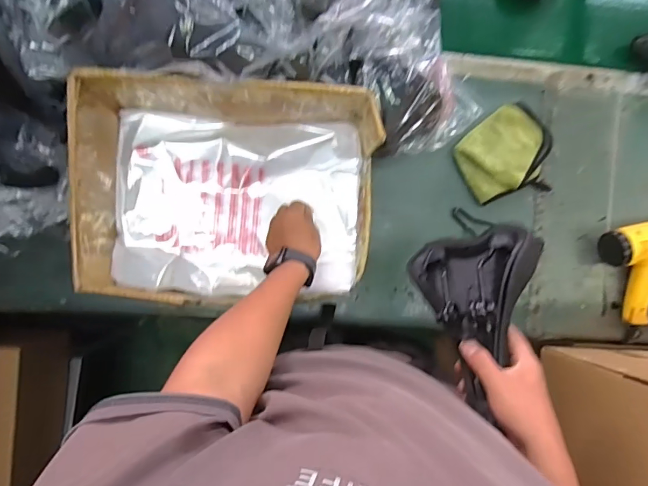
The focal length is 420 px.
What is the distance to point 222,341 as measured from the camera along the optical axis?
43.7 cm

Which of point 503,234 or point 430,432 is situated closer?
point 430,432

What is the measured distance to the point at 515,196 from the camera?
2.757ft

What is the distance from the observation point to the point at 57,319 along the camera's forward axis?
3.242ft

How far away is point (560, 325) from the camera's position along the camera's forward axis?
32.72 inches

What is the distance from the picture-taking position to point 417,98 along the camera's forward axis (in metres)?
0.755

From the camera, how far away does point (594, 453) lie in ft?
1.941

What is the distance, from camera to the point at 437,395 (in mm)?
401

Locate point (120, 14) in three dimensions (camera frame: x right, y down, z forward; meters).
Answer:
(-0.238, -0.265, 0.518)

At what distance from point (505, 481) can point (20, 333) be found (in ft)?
3.190

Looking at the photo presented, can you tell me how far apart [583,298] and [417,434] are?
27.23 inches

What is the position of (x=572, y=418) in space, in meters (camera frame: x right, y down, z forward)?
(0.387, 0.275, 0.636)

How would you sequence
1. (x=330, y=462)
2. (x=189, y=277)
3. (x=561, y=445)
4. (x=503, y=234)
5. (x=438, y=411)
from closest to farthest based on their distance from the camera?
(x=330, y=462) < (x=438, y=411) < (x=561, y=445) < (x=503, y=234) < (x=189, y=277)

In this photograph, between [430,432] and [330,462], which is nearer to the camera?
[330,462]

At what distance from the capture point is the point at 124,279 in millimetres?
676

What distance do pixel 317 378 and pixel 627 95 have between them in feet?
2.761

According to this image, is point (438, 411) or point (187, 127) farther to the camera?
point (187, 127)

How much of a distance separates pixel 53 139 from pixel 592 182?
0.961 meters

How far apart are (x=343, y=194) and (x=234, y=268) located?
230mm

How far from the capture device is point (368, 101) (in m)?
0.601

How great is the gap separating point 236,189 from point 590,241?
70.0 cm

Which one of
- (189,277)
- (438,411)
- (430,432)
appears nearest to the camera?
(430,432)

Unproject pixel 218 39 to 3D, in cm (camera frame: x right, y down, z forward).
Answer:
(-12.0, -23.0, 50.0)
